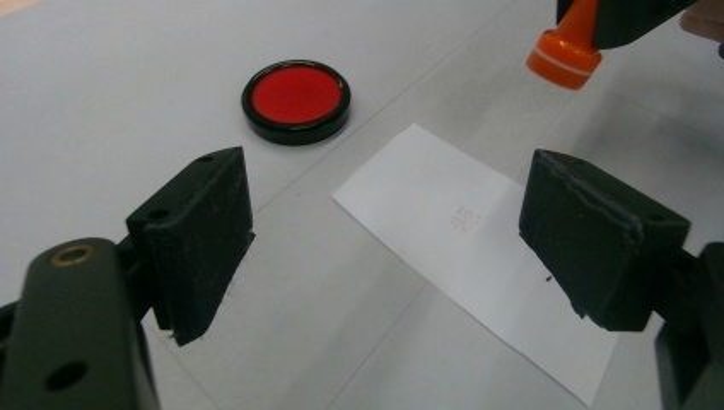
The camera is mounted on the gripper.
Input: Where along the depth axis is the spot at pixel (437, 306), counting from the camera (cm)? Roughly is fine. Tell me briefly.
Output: 17 centimetres or so.
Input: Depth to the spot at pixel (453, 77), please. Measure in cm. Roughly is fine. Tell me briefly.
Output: Depth: 26 centimetres.
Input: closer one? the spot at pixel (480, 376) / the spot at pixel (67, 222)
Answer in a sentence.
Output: The spot at pixel (480, 376) is closest.
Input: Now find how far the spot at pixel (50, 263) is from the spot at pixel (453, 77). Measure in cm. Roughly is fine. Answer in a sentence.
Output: They're about 25 centimetres apart.
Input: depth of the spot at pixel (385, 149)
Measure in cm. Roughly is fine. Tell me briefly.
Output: Somewhere near 22 centimetres.
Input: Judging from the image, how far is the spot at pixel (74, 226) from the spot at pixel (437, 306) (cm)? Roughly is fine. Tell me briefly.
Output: approx 19 centimetres
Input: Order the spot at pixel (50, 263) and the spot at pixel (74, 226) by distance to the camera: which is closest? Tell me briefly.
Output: Looks like the spot at pixel (50, 263).
